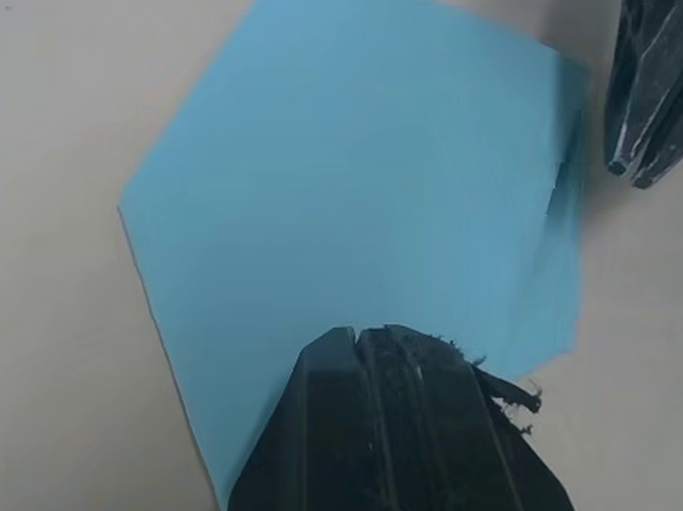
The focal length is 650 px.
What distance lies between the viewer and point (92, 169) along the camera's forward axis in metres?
0.118

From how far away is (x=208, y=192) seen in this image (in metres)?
0.115

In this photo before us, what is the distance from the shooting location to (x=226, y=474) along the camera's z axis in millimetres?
89

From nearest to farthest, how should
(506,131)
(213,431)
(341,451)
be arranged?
(341,451) < (213,431) < (506,131)

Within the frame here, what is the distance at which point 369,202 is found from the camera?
11.6cm

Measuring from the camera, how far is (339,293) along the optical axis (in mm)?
106

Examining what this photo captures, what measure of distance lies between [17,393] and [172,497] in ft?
0.097

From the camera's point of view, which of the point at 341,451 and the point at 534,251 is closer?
the point at 341,451

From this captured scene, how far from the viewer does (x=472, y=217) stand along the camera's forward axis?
11.7 cm

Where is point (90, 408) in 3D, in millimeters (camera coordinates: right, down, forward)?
(-38, 23, 94)

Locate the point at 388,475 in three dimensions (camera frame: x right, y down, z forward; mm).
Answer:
(4, 21, 60)

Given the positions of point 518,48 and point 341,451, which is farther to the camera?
point 518,48

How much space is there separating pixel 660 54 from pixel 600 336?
0.163ft

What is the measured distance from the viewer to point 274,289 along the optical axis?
106 mm

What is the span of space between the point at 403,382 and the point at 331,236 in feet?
0.150

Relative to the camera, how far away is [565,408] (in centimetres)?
10.2

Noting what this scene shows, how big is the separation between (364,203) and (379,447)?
0.198 ft

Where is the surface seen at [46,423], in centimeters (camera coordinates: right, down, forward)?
(-4.4, 2.5, 9.2)

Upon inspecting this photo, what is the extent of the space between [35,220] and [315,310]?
5.2 centimetres

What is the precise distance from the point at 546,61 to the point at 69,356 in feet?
0.371

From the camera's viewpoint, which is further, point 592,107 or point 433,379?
point 592,107

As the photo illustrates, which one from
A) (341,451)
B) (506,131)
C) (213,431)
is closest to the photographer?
(341,451)

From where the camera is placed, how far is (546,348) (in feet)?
0.348
